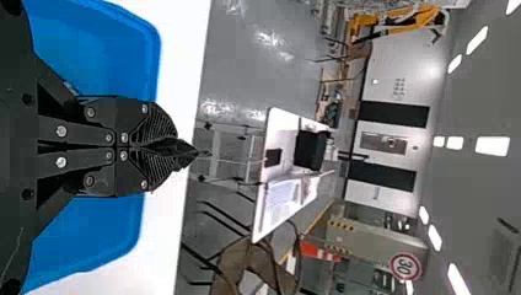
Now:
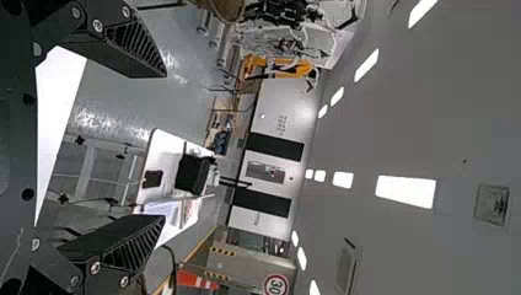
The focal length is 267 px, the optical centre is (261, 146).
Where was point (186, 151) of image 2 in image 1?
[301, 128]
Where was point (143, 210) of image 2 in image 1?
[267, 188]
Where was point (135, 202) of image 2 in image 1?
[260, 180]
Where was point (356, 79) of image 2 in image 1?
[509, 10]
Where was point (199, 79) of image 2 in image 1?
[304, 52]
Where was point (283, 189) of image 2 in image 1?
[405, 161]
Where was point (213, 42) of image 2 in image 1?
[314, 9]
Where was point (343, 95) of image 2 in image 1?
[486, 37]
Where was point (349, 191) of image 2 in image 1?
[503, 159]
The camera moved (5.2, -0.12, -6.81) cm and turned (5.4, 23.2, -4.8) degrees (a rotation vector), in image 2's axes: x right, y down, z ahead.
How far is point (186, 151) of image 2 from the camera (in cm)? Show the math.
Match in image 1: (301, 128)
Lens distortion: small
Corrected for the turn = (301, 128) rotated by (-5.4, -23.2, 4.8) degrees = (191, 152)
Disparity in x = 191 - 186 = 5 px, too small to triangulate
Estimated depth ≈ 155.9 cm
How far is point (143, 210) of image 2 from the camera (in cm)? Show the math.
Match in image 1: (267, 188)
Lens distortion: small
Corrected for the turn = (267, 188) rotated by (-5.4, -23.2, 4.8) degrees = (147, 215)
Disparity in y = 215 - 210 = 5 px, too small to triangulate
Estimated depth ≈ 112.1 cm
